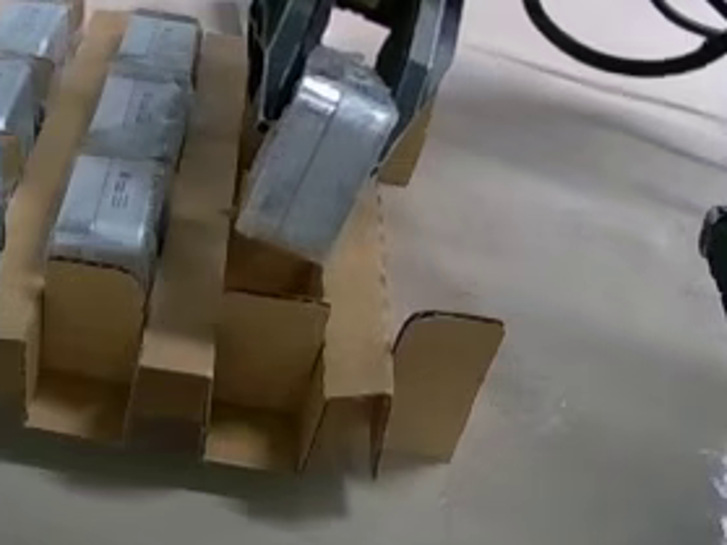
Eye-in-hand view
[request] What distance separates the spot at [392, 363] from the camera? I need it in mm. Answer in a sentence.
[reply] The camera is separated from the spot at [392, 363] by 256mm.
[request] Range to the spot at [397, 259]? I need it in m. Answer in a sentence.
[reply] Relative to the camera, the spot at [397, 259] sits at a depth of 0.34m.
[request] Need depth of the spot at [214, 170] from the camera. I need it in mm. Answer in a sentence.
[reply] The distance from the camera to the spot at [214, 170] is 285mm.
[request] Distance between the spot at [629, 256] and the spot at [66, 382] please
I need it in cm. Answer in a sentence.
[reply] The Euclidean distance from the spot at [629, 256] to the spot at [66, 382] measures 21cm.
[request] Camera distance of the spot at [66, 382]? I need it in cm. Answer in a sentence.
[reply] The camera sees the spot at [66, 382] at a depth of 25cm.
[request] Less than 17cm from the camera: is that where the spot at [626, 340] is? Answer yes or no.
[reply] no
